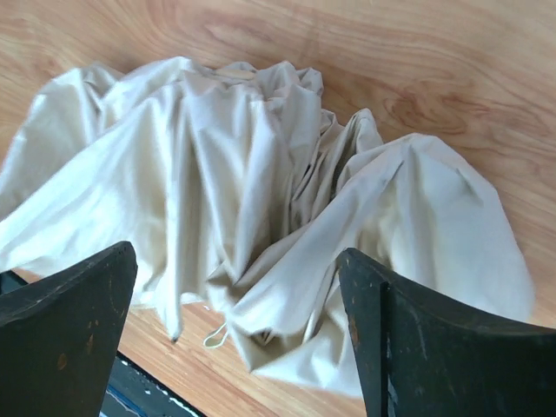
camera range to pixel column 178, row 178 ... 6.6 in
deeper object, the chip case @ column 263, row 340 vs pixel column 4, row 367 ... Chip case not visible
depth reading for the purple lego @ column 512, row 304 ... No purple lego visible
